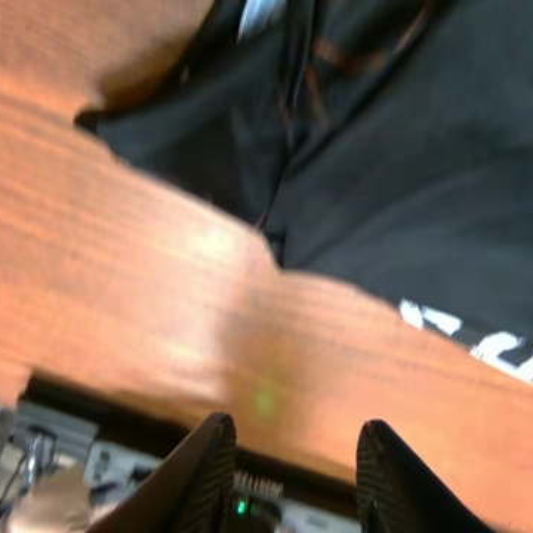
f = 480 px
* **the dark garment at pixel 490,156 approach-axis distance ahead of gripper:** 9.5 centimetres.
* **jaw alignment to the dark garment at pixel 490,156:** Right 6.7 centimetres, up 3.4 centimetres.
